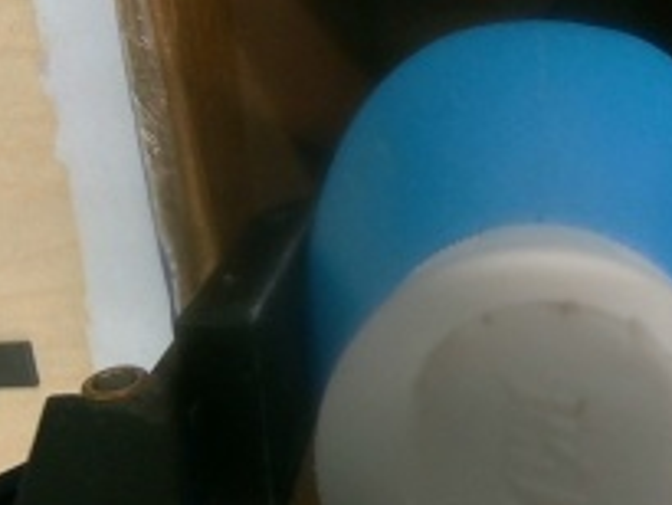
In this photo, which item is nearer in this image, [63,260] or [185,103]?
[185,103]

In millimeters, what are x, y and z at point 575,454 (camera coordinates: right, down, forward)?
(21, 18, 61)

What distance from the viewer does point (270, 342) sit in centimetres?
8.0

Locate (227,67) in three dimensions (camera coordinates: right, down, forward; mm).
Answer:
(-17, -30, 117)

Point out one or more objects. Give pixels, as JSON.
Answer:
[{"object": "blue bottle", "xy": [539, 227]}]

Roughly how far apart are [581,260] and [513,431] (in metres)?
0.016

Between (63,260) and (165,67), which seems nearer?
(165,67)

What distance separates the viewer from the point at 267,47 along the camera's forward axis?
13.6cm

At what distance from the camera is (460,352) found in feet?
0.204

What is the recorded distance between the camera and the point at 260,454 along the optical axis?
0.080 meters

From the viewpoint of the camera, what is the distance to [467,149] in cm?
7.9

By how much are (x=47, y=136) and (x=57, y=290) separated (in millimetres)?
65

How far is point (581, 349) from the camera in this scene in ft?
0.196

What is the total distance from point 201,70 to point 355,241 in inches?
1.57

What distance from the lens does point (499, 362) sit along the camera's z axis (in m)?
0.061

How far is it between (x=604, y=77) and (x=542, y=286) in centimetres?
3.5

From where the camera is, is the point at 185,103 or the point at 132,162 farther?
the point at 132,162

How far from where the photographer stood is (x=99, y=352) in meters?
0.320
